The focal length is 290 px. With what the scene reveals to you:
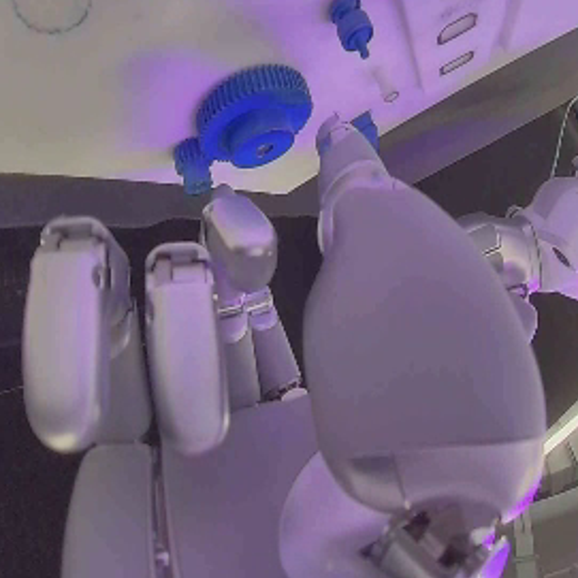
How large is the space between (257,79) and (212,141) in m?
0.035

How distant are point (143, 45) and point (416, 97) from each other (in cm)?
19.5

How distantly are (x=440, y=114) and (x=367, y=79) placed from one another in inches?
5.74

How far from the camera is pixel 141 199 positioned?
192 millimetres

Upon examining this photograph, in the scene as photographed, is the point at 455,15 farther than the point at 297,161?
No

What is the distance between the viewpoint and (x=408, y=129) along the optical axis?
0.253m

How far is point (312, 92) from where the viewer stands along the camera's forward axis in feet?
0.472

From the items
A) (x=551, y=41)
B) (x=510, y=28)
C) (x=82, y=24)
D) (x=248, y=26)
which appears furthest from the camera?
(x=551, y=41)

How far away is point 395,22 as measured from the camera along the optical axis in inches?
4.09

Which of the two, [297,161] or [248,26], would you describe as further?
[297,161]

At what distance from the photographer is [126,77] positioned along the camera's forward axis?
8.7 centimetres

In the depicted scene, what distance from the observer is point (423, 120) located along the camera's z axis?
0.244 metres

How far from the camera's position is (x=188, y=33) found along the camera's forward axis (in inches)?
3.16

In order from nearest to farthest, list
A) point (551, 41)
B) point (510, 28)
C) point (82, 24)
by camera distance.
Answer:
point (82, 24)
point (510, 28)
point (551, 41)

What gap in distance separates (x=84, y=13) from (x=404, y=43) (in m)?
0.145

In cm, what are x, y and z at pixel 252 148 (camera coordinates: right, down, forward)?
(-1.9, -5.6, 13.6)

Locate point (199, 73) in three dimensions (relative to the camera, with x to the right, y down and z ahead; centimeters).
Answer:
(-3.8, -6.9, 10.1)

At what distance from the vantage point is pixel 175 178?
0.593ft

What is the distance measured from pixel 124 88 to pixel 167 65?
0.76 inches

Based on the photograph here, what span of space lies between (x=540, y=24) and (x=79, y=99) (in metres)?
0.264

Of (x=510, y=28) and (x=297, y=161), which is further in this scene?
(x=297, y=161)

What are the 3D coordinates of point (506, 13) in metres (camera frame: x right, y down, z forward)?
(0.126, -0.122, 0.103)

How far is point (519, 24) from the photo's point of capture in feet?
0.346
